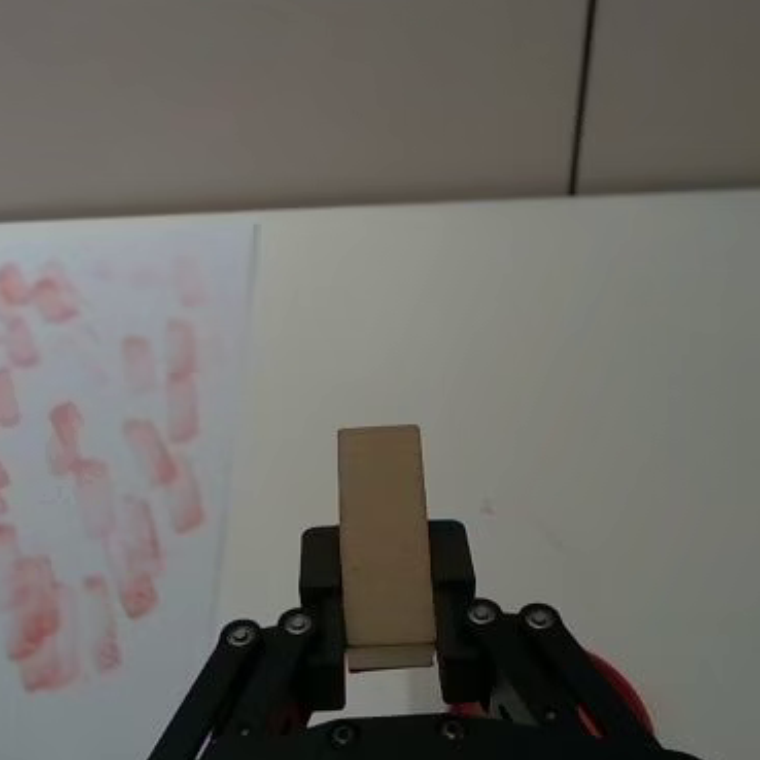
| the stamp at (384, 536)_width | 2 cm |
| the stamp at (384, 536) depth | 16 cm |
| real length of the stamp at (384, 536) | 5 cm |
